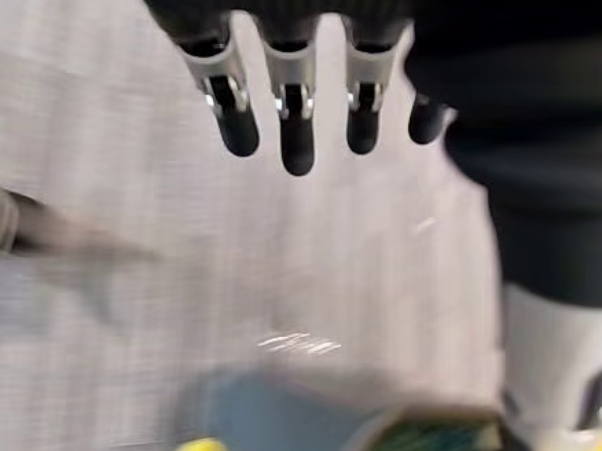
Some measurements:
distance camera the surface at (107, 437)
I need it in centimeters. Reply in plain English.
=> 50.5 centimetres from the camera.
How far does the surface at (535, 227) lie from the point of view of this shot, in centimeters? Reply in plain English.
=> Looks like 9.6 centimetres.
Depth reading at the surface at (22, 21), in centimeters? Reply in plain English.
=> 55.3 centimetres.
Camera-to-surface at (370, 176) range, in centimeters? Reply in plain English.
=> That's 72.9 centimetres.
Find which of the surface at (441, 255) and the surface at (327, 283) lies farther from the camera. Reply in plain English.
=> Probably the surface at (441, 255).
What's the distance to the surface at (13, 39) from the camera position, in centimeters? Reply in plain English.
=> It's 54.5 centimetres away.
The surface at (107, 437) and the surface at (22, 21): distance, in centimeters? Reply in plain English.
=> roughly 51.6 centimetres
